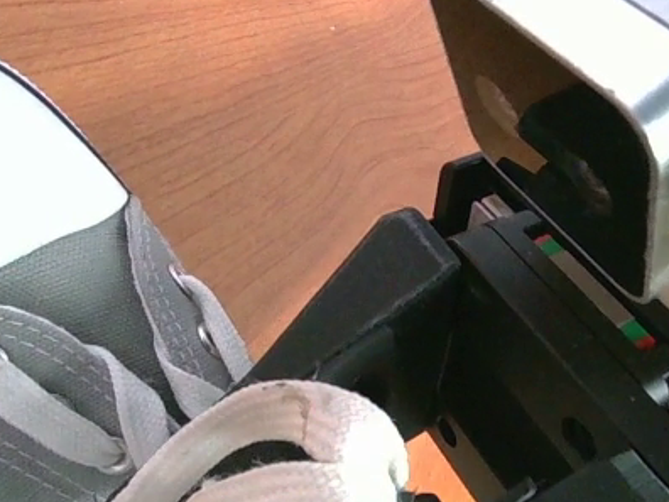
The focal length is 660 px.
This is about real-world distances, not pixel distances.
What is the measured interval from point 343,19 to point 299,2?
34 millimetres

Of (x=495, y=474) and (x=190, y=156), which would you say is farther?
(x=190, y=156)

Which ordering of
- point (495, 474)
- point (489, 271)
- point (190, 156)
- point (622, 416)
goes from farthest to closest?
point (190, 156), point (495, 474), point (489, 271), point (622, 416)

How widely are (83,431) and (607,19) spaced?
120mm

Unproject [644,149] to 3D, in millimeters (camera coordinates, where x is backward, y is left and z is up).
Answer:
(-68, -33, 11)

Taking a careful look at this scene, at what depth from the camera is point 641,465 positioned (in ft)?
0.305

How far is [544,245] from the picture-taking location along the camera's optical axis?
0.125 meters

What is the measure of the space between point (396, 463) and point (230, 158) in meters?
0.188

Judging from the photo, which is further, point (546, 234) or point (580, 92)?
point (546, 234)

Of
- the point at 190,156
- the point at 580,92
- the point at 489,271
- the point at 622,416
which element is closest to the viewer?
the point at 580,92

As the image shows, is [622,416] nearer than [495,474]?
Yes

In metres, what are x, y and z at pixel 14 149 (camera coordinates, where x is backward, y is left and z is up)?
(-0.151, 0.069, 0.022)

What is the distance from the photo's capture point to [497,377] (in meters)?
0.126

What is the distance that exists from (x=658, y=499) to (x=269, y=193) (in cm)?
20.3

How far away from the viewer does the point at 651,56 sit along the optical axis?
66mm

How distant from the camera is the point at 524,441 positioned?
0.131m

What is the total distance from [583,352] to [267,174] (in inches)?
7.34

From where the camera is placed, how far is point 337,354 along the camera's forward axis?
4.63 inches

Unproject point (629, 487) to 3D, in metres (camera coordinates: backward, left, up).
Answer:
(-0.091, -0.043, -0.035)

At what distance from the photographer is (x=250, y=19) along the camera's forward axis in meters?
0.305

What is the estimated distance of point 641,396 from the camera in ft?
0.332

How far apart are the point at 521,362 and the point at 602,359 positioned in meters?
0.015

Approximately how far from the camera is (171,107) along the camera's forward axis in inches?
9.85
